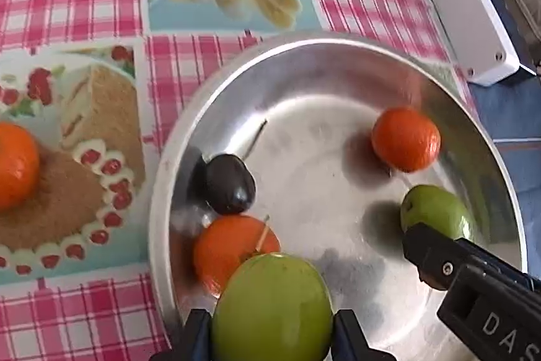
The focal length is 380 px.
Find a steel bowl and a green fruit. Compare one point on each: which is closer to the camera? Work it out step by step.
Steel bowl: pixel (295, 106), depth ~ 20.6 cm
Green fruit: pixel (271, 324), depth ~ 10.5 cm
Comparison: 10.5 < 20.6
Answer: green fruit
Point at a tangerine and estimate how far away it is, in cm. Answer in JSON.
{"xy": [406, 139], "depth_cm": 19.7}
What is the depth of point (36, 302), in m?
0.14
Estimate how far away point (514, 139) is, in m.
0.30
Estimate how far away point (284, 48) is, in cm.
17.5
